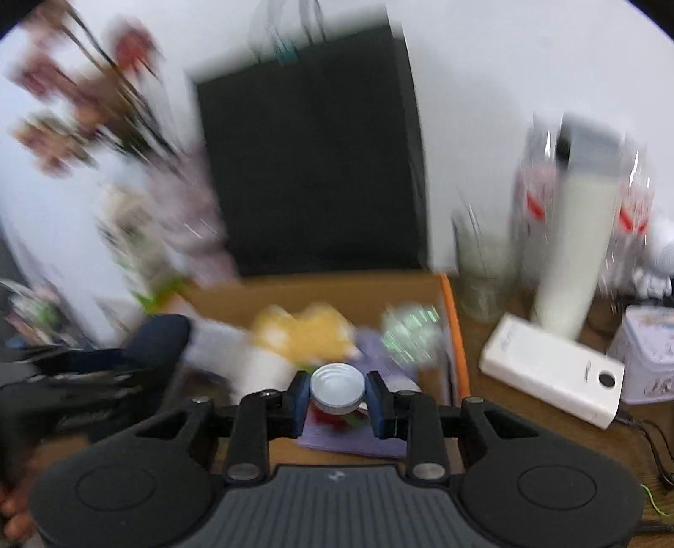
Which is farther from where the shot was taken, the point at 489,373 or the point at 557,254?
the point at 489,373

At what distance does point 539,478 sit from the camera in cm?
4.3

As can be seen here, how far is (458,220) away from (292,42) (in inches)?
9.89

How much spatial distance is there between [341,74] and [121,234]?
14.22 inches

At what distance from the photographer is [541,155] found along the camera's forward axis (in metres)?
0.283

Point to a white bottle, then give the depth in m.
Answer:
(578, 243), 0.211 m

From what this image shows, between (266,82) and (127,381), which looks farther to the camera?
(266,82)

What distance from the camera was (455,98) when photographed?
0.308 metres

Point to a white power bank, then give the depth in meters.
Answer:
(552, 370), 0.223 meters

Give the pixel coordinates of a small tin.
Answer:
[648,355]

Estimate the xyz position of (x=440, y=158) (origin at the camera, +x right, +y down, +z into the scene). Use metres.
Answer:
(0.127, -0.145, 0.357)

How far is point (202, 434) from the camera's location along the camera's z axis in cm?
7.0

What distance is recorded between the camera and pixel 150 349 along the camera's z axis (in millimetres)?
217

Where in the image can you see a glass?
[483,270]

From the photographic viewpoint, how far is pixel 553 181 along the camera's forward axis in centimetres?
27.1

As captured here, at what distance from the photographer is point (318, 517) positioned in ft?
0.133

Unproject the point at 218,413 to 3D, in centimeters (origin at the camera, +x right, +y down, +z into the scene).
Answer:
(-3.7, 4.2, 8.6)

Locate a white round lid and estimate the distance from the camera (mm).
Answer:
(337,388), 126 mm

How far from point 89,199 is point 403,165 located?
84.0cm

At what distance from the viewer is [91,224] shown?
709mm

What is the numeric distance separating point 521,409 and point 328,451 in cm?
17.6

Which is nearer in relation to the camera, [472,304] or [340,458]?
[340,458]

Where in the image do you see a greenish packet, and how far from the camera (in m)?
(411,331), 0.262 m
